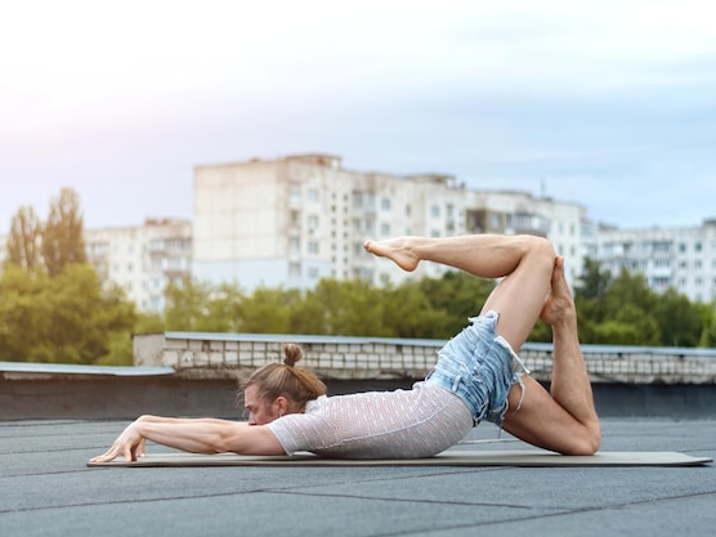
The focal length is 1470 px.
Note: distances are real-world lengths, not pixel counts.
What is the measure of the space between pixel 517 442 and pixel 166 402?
5521 millimetres

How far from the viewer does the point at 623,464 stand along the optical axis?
6725mm

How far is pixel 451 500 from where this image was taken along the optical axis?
505 centimetres

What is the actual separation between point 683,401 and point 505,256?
531 inches

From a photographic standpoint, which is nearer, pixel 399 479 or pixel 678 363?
pixel 399 479

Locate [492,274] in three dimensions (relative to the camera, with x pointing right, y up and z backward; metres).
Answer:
(0.62, -0.03, -6.77)

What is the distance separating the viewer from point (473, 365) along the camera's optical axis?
6534mm

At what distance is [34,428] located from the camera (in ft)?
36.4

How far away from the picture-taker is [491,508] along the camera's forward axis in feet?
15.9

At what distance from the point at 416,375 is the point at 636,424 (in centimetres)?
375

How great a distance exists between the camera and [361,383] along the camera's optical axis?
634 inches

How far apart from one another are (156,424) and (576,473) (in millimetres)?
1813

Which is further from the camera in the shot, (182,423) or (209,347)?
(209,347)

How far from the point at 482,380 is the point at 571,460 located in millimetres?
635

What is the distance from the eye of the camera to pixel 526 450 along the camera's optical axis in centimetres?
822

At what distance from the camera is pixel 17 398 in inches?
500

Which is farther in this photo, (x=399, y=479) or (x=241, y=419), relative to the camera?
(x=241, y=419)

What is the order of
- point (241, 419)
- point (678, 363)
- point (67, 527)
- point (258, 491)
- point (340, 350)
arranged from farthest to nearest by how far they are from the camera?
1. point (678, 363)
2. point (340, 350)
3. point (241, 419)
4. point (258, 491)
5. point (67, 527)

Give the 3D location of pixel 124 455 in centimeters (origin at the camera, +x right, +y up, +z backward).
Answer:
(-112, -89, -703)

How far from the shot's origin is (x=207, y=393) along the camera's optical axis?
47.7 feet

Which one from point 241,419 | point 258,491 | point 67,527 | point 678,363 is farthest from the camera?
point 678,363

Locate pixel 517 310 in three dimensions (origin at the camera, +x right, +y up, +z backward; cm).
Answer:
(72, -19, -670)

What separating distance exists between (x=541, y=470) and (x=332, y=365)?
9898 millimetres
